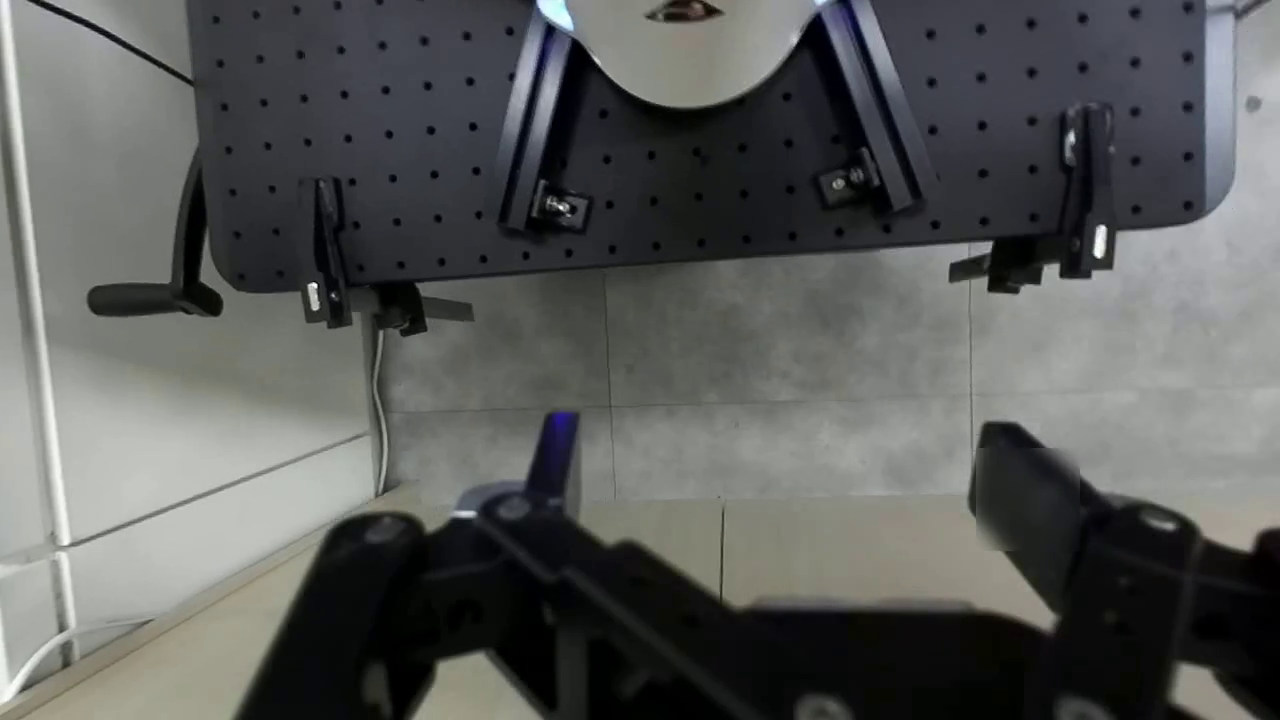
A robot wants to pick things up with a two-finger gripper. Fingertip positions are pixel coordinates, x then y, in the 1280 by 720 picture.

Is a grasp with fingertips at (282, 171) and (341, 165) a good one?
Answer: No

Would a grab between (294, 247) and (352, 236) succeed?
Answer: Yes

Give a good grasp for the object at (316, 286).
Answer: [[288, 262], [366, 257]]

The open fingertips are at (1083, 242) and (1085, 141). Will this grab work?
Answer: No

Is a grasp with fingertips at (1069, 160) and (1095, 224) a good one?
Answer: No

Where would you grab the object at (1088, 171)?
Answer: [[1045, 192], [1119, 193]]

